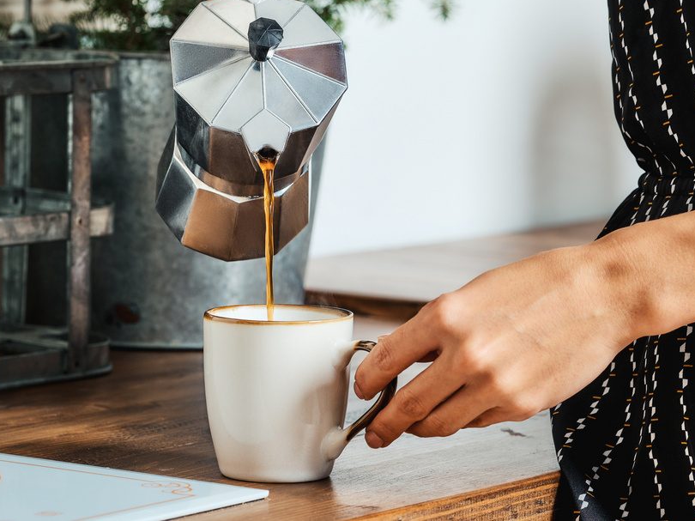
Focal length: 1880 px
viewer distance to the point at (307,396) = 105.7 centimetres
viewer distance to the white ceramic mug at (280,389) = 105.1 centimetres
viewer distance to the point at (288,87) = 112.4 centimetres
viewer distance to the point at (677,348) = 113.2 centimetres
